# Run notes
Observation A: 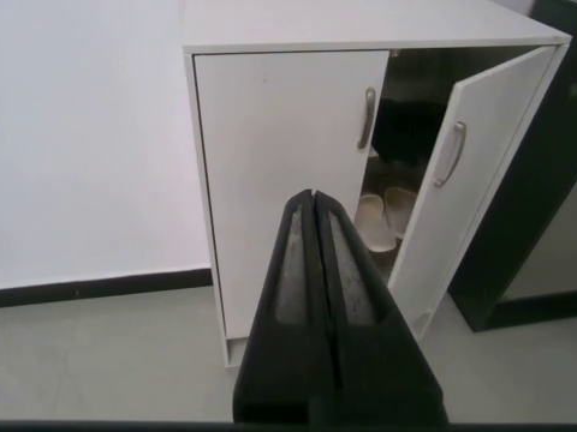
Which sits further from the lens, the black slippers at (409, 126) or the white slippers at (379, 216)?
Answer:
the white slippers
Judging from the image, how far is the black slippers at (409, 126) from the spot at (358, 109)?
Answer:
around 25.5 centimeters
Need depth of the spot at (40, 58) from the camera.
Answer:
around 75.3 centimeters
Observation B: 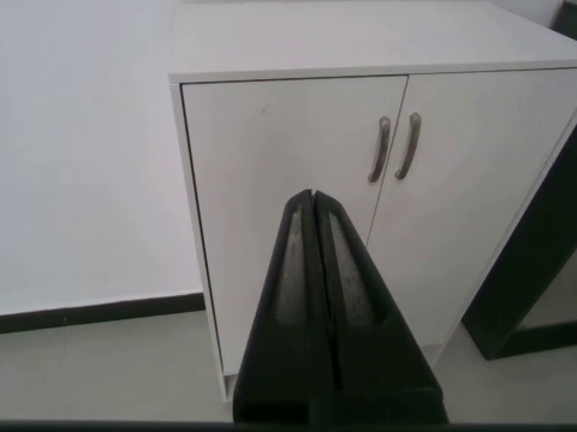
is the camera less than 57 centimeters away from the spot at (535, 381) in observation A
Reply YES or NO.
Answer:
NO
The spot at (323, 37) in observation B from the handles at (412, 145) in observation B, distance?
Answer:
around 18.5 centimeters
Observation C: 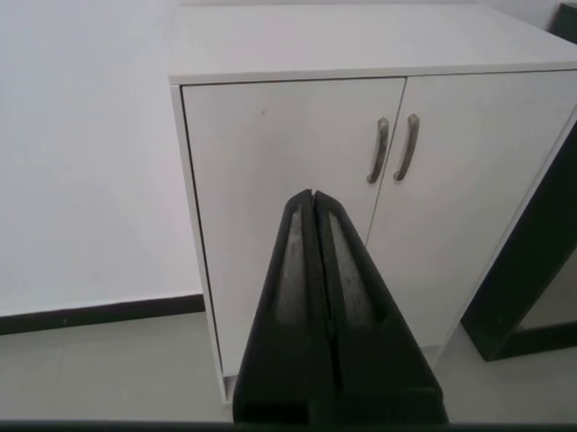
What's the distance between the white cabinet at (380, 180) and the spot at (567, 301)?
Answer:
around 73.5 centimeters
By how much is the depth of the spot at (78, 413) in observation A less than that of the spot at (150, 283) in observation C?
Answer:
16.4 centimeters
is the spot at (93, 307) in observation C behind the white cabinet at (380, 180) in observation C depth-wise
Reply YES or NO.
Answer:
YES
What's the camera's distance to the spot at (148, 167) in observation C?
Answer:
around 83.6 centimeters
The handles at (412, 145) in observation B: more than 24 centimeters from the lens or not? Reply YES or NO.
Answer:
YES
